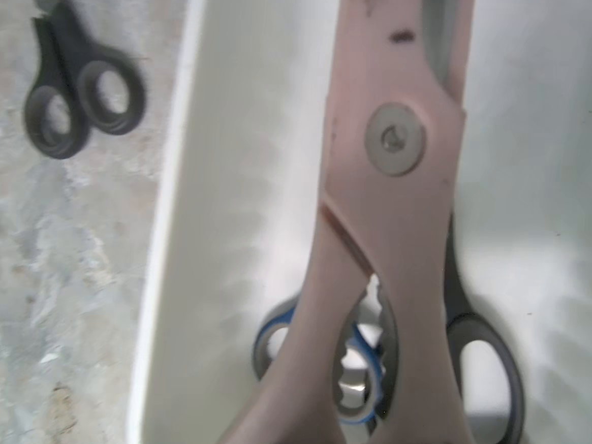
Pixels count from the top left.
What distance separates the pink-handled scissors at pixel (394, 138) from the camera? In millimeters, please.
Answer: Maybe 72mm.
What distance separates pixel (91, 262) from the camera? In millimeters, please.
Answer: Maybe 203mm.
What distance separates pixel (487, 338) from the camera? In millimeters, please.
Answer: Maybe 145mm.
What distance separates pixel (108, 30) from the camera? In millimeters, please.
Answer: Maybe 190mm.
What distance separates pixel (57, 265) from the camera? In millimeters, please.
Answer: Maybe 208mm.
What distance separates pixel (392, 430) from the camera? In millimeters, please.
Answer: Maybe 69mm.
